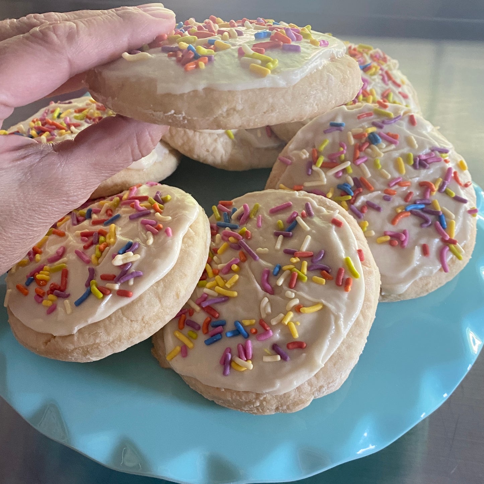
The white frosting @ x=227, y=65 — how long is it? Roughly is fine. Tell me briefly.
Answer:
I'd guess 8 cm.
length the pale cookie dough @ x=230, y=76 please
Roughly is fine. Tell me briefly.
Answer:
My estimate is 9 cm.
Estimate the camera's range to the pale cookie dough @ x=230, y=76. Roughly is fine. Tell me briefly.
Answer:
Looks like 22 cm.
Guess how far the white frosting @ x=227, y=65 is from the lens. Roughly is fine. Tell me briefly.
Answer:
Roughly 23 cm.
